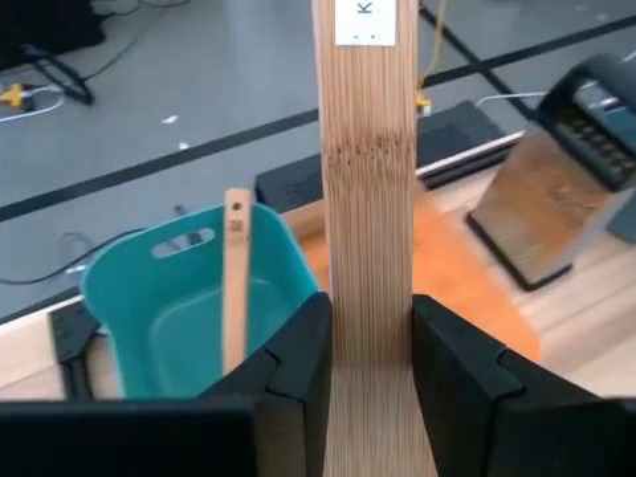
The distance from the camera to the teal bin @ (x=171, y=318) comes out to 47.5 centimeters.
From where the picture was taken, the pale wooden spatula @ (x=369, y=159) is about 9.4 centimeters away.
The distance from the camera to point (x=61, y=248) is 151.4 centimeters.
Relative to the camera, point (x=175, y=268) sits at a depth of 44.7 centimeters.
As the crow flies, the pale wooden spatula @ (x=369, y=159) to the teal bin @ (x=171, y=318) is 43.2 centimeters.
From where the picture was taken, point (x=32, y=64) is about 195.9 centimeters away.
